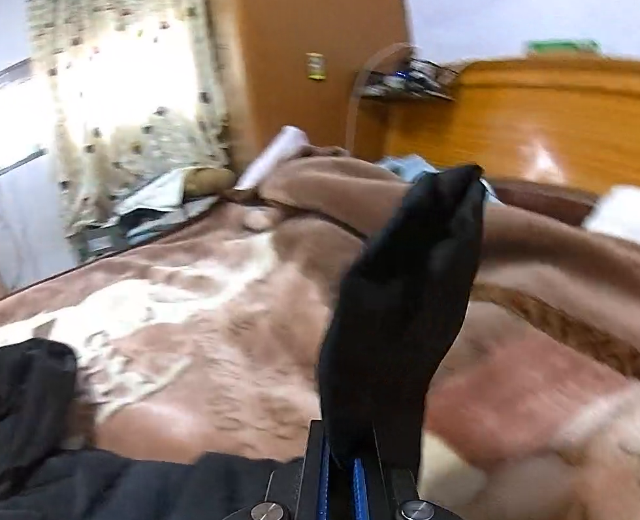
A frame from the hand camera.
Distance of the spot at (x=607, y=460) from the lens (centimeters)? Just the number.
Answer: 18.6
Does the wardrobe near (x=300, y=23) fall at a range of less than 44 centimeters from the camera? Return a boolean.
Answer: False
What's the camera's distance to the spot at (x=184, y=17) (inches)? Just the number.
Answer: 61.8
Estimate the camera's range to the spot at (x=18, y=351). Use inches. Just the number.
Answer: 19.8
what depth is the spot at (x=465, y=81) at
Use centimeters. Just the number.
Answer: 89.8
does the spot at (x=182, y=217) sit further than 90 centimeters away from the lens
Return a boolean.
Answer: True
